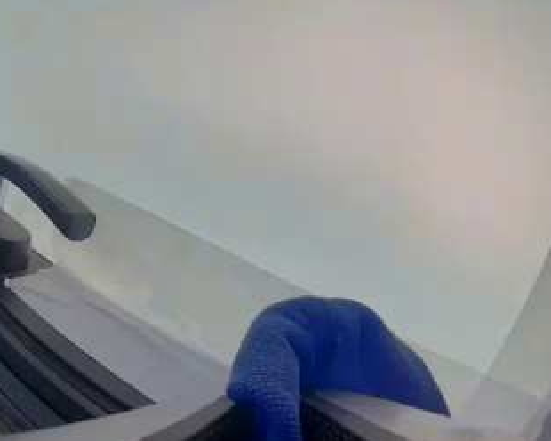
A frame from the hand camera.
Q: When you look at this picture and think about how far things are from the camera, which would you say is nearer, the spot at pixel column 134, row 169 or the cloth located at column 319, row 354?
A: The cloth located at column 319, row 354
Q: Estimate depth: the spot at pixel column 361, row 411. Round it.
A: Approximately 7 centimeters
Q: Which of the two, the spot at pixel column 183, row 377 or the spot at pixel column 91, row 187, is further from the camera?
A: The spot at pixel column 91, row 187
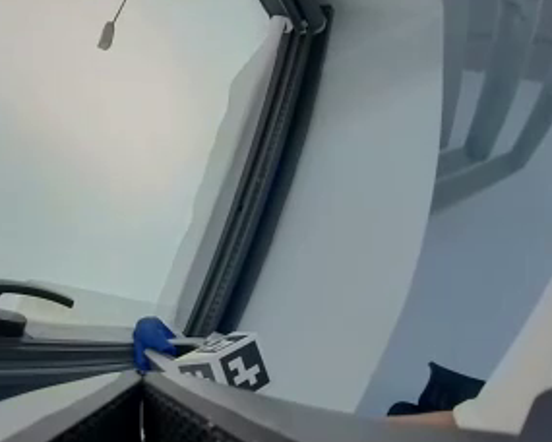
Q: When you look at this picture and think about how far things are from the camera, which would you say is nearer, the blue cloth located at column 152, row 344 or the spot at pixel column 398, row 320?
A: The blue cloth located at column 152, row 344
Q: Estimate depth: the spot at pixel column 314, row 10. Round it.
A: Approximately 62 centimeters
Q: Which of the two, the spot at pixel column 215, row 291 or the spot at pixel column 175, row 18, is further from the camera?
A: The spot at pixel column 215, row 291
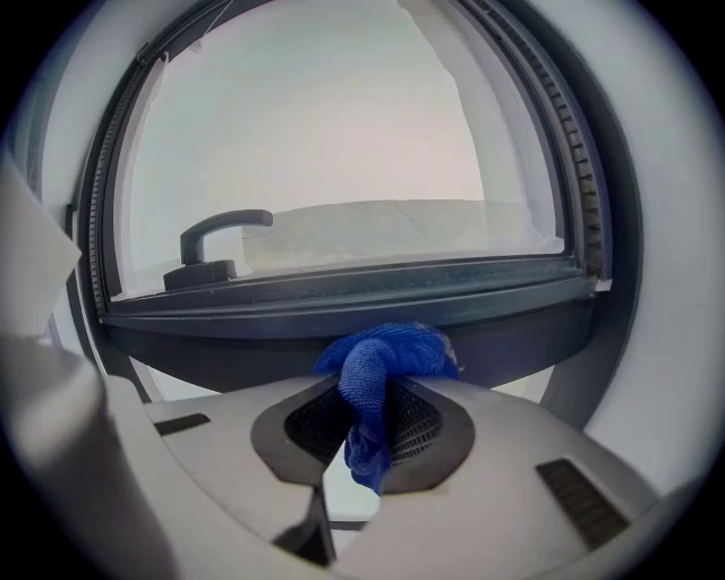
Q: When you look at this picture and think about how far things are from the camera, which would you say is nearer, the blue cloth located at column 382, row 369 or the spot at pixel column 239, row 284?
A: The blue cloth located at column 382, row 369
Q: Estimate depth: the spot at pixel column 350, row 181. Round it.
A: Approximately 15 centimeters
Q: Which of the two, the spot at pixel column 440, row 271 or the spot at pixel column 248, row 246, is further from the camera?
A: The spot at pixel column 248, row 246
